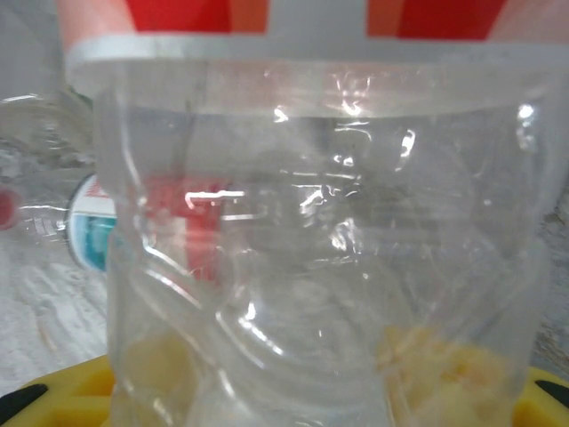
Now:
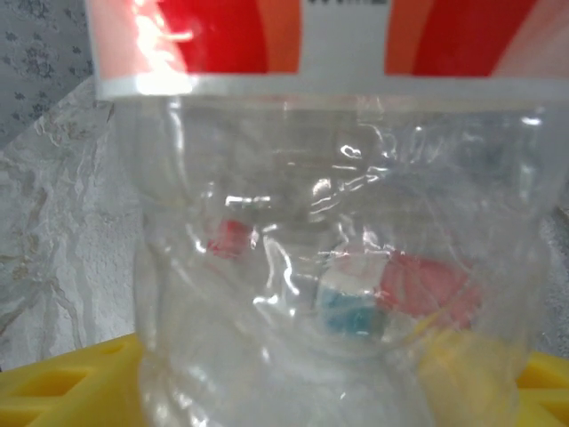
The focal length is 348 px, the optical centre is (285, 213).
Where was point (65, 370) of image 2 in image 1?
on the gripper
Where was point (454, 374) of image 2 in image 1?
on the gripper
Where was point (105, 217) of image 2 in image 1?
out of view
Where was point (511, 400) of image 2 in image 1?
on the gripper
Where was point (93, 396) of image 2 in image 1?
on the gripper
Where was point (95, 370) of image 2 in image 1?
on the gripper
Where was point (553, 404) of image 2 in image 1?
on the gripper
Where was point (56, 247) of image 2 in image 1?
out of view
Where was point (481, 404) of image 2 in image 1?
on the gripper
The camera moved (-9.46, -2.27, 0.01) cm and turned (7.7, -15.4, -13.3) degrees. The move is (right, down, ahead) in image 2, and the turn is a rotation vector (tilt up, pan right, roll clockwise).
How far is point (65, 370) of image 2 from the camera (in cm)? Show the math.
Same point in image 1: it moves with the camera, so can't triangulate
Depth by eye ≈ 7.1 cm
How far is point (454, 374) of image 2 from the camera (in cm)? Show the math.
Same point in image 1: it moves with the camera, so can't triangulate
Depth by eye ≈ 7.6 cm
